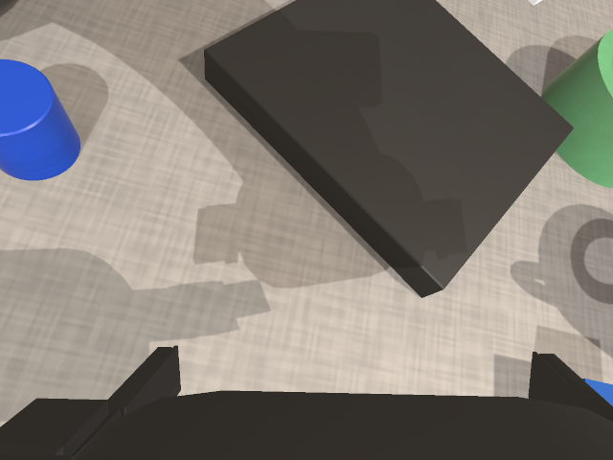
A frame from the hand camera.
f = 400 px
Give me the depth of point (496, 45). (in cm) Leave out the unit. 29.4
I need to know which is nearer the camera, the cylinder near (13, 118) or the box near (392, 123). cylinder
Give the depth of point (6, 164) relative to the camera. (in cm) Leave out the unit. 17.5
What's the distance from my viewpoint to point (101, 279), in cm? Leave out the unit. 18.1
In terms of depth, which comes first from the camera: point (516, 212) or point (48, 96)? point (48, 96)
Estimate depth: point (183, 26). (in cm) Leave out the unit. 23.8
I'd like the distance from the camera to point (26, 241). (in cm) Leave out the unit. 18.0
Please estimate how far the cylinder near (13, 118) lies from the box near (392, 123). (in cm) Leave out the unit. 17.1
